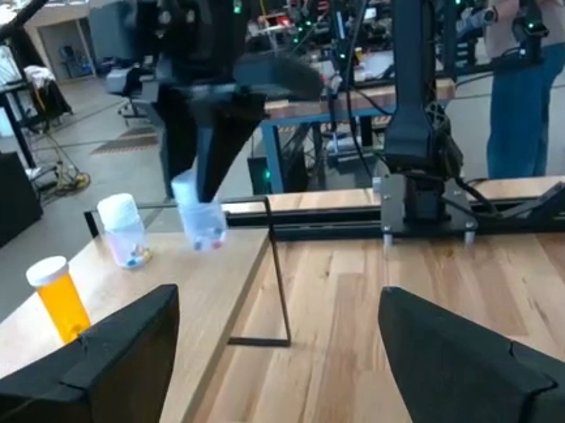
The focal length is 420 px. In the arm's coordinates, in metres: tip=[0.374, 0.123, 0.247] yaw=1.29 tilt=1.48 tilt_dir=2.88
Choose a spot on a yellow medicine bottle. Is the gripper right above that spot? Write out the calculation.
Yellow medicine bottle: at (47, 274)
Going straight down, the gripper lands: below the picture
Offset right in the picture ≈ -0.155 m
Offset up in the picture ≈ 0.146 m
Picture right, in the arm's axes = (cos(yaw), sin(yaw)) = (cos(1.29), sin(1.29)) = (0.277, 0.961)
Picture up, in the arm's axes = (-sin(yaw), cos(yaw)) = (-0.961, 0.277)
Move = offset right × picture right + offset up × picture up = -0.155 × (0.277, 0.961) + 0.146 × (-0.961, 0.277) = (-0.183, -0.109) m
Target = tip + move = (0.374, 0.123) + (-0.183, -0.109) = (0.191, 0.014) m
Length of the move = √((-0.183)² + (-0.109)²) = 0.213 m
Lined up (within 0.02 m)? 0.213 ≥ 0.02, so no
